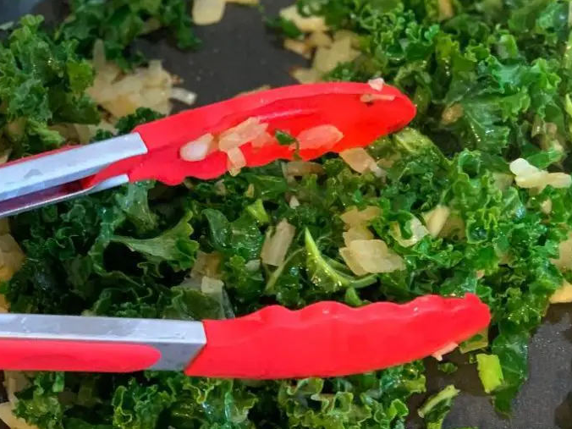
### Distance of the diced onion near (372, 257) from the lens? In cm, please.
I'd say 44.9 centimetres.

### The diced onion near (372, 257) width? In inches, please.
It measures about 0.4 inches.

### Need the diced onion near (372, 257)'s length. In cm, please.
Maybe 2.0 centimetres.

